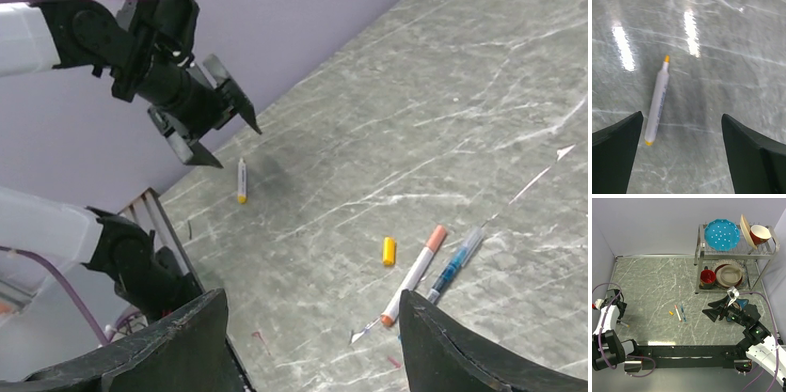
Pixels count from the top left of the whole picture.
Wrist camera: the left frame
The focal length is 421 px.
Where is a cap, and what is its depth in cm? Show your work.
Position in the image: (388, 250)
Opposite edges: (389, 237), (389, 267)
Apparent size = 267 − 237 = 30 px
True size ≈ 3.4 cm
Depth = focal length × true size / apparent size = 421 × 3.4 / 30 = 47.7 cm
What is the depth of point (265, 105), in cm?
81.9
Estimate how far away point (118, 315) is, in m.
0.620
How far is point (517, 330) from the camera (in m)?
0.364
